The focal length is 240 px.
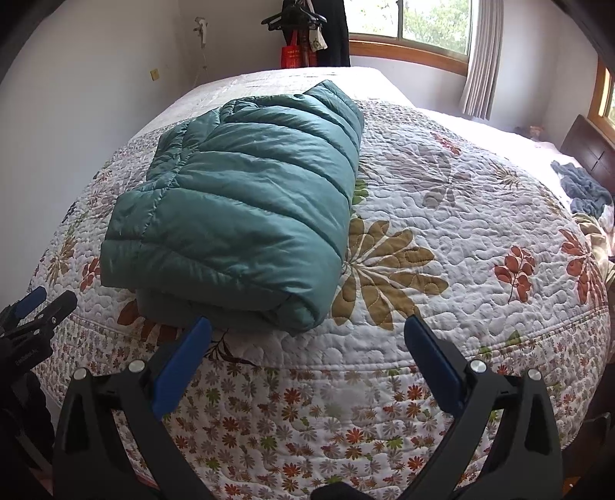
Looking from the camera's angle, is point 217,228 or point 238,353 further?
point 238,353

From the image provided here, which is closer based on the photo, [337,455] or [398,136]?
[337,455]

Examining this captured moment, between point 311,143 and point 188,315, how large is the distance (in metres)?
0.21

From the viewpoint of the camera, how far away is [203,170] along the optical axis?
18.7 cm

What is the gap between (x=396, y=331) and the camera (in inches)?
8.35

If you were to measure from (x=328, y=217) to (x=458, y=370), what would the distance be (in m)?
0.15

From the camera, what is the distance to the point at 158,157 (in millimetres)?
229

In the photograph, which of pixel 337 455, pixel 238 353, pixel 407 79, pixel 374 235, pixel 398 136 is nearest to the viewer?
pixel 337 455

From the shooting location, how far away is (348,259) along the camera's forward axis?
0.27 meters

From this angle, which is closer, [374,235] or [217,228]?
[217,228]

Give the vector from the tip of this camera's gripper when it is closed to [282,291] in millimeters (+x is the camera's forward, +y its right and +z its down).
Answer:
(17, -18, -13)

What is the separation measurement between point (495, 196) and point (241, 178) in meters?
0.42

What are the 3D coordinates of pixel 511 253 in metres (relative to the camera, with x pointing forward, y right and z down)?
(0.247, 0.292, 0.000)

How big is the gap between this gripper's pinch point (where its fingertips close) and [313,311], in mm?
29

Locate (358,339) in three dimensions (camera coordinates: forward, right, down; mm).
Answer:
(209, 46, 81)

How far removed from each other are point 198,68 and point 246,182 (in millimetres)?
2249

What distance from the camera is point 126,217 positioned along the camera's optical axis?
0.537 feet

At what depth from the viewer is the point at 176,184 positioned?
17.9cm

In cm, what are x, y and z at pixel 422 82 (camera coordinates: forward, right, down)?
(144.6, 96.7, -146.6)

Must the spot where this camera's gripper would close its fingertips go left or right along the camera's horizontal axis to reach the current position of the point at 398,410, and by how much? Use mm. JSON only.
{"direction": "right", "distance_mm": 79}

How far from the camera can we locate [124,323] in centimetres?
23.0

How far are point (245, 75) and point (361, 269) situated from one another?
1301 millimetres

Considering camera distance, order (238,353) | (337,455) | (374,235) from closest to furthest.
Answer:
1. (337,455)
2. (238,353)
3. (374,235)

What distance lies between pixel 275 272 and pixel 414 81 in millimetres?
2173

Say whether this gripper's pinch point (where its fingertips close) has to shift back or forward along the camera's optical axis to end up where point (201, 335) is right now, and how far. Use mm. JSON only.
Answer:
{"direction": "back", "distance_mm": 29}

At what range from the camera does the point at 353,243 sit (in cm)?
28.2

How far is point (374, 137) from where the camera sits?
1.441 ft
